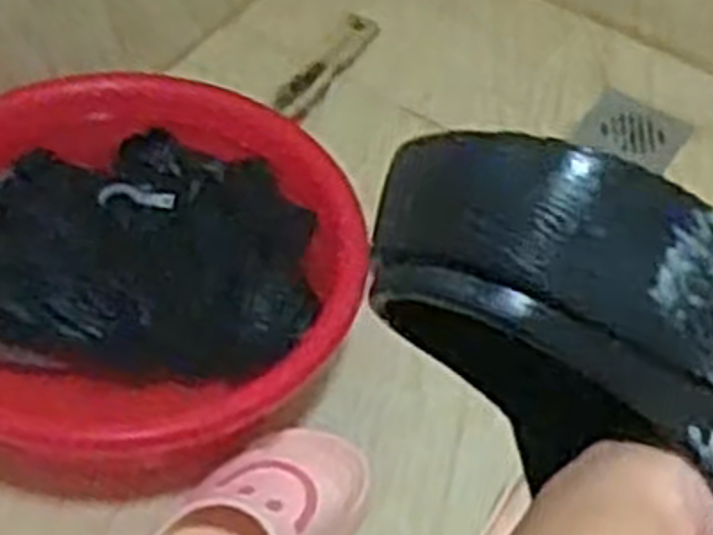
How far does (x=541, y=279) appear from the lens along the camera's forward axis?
11.93 inches

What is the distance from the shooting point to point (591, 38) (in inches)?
52.20

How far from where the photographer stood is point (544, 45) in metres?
1.310

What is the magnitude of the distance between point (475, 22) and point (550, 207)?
104.7 centimetres

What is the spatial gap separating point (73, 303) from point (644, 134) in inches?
23.84

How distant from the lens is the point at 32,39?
3.329ft

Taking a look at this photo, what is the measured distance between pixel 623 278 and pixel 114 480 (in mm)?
670

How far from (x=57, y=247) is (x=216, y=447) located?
19.8 cm

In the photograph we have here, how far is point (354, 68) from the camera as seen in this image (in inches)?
48.58

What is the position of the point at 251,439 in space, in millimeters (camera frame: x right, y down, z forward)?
(-77, 127, 921)

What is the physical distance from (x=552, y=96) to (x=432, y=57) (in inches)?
5.02

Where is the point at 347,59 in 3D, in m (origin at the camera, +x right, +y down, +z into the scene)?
(-0.009, -0.207, 1.239)

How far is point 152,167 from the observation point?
99.9 centimetres

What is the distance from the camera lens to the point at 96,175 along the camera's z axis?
0.983 metres

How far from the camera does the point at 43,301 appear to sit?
0.940 meters

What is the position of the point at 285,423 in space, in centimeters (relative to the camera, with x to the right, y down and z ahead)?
(-5.3, 11.6, 92.8)

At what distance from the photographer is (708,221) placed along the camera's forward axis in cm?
29.6

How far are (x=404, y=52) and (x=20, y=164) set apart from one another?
1.483 ft
